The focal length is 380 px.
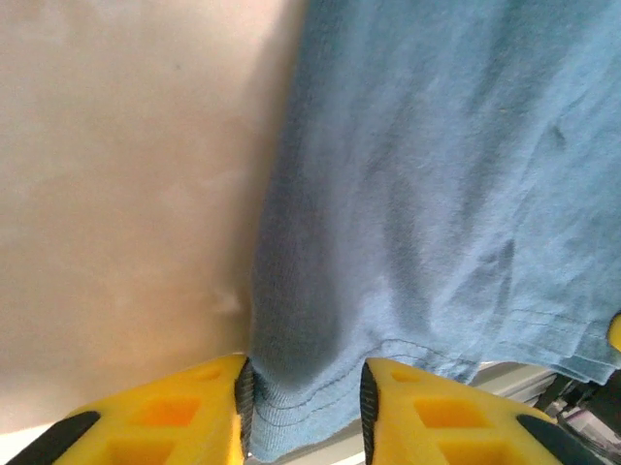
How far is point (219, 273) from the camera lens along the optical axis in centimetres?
8.5

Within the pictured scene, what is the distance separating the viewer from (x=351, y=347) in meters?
0.12

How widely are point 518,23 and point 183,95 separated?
76 mm

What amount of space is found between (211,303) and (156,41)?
55mm

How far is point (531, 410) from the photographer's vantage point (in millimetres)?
65

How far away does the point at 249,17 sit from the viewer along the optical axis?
6.1 cm

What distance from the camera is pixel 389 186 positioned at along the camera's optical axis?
94mm

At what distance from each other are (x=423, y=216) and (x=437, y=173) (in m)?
0.01

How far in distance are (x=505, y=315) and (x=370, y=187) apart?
0.10m

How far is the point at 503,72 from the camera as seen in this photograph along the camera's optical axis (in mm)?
90

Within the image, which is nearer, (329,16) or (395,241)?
(329,16)

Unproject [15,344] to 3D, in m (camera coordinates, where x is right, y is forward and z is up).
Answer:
(-0.054, 0.070, -0.020)

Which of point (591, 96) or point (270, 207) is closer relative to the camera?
point (270, 207)

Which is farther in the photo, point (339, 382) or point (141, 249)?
point (339, 382)

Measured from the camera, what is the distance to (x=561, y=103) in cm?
10.6

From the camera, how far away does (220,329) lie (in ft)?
0.31

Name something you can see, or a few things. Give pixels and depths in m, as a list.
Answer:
- hem (309, 408): 0.111 m

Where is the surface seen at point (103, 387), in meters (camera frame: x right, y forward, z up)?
(-0.046, 0.086, -0.035)
